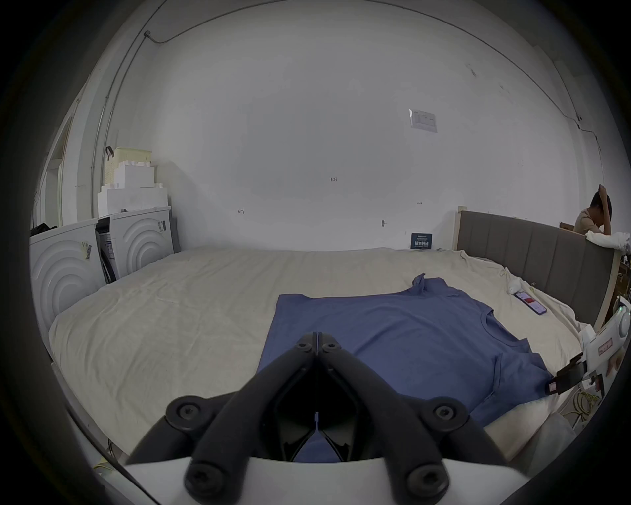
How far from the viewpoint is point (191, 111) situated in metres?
1.032

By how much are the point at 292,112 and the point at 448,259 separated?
4.482 feet

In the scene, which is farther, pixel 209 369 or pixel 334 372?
pixel 209 369

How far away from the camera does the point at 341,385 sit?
0.213 feet

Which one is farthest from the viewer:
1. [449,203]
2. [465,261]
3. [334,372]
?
[449,203]

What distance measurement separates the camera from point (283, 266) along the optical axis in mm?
865

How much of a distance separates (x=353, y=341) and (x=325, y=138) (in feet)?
3.852

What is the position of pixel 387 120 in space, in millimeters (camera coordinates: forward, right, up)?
(1016, 491, 903)

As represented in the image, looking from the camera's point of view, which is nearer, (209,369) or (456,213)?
(209,369)

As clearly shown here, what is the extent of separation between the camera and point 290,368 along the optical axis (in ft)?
0.236

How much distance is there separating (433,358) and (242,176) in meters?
1.370

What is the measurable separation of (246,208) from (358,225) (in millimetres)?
776

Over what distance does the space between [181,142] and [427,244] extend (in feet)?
6.877

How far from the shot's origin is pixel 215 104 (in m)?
1.021

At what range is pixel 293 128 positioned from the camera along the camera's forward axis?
1.074m

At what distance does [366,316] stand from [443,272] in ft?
1.755

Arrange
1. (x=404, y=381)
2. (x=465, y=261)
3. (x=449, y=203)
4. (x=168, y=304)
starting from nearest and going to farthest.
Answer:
(x=404, y=381), (x=168, y=304), (x=465, y=261), (x=449, y=203)

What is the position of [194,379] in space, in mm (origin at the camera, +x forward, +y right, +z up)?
(250, -228, -239)

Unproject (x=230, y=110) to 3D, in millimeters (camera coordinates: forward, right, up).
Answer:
(1038, -633, 1060)

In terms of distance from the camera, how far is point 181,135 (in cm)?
108.8

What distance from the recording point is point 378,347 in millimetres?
361

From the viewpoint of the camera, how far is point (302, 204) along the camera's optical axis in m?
1.201

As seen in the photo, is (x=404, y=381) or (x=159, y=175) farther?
(x=159, y=175)
